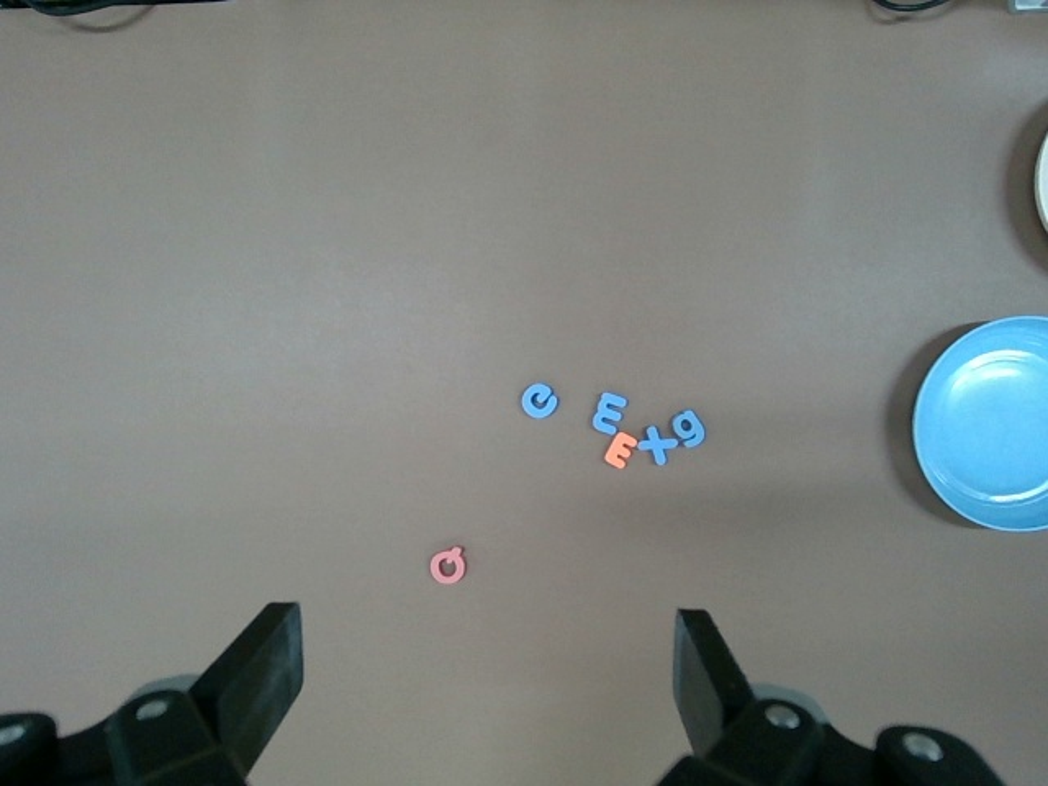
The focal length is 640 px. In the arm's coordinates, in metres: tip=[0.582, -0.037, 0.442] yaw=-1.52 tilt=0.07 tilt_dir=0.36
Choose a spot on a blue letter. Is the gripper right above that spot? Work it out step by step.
Blue letter: at (606, 416)
Where the gripper would land: (529, 454)
Gap right in the image ≈ 0.073 m
Gap up in the image ≈ 0.035 m
Image right, in the arm's axes = (cos(yaw), sin(yaw)) = (cos(-1.52), sin(-1.52)) = (0.051, -0.999)
Image up, in the arm's axes = (-sin(yaw), cos(yaw)) = (0.999, 0.051)
Move = gap right * image right + gap up * image up = 0.073 * (0.051, -0.999) + 0.035 * (0.999, 0.051) = (0.039, -0.071) m
Goal = tip + move = (0.582, -0.037) + (0.039, -0.071) = (0.621, -0.108) m
Length of the move = sqrt(0.039^2 + (-0.071)^2) = 0.081 m
Lined up (within 0.02 m)? 0.081 >= 0.02, so no
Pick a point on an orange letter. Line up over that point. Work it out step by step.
Orange letter: at (619, 449)
Where the gripper would land: (529, 454)
Gap right in the image ≈ 0.085 m
Gap up in the image ≈ 0.004 m
Image right, in the arm's axes = (cos(yaw), sin(yaw)) = (cos(-1.52), sin(-1.52)) = (0.051, -0.999)
Image up, in the arm's axes = (-sin(yaw), cos(yaw)) = (0.999, 0.051)
Move = gap right * image right + gap up * image up = 0.085 * (0.051, -0.999) + 0.004 * (0.999, 0.051) = (0.008, -0.085) m
Goal = tip + move = (0.582, -0.037) + (0.008, -0.085) = (0.590, -0.122) m
Length of the move = sqrt(0.008^2 + (-0.085)^2) = 0.085 m
Lined up before moving (within 0.02 m)? 0.085 >= 0.02, so no
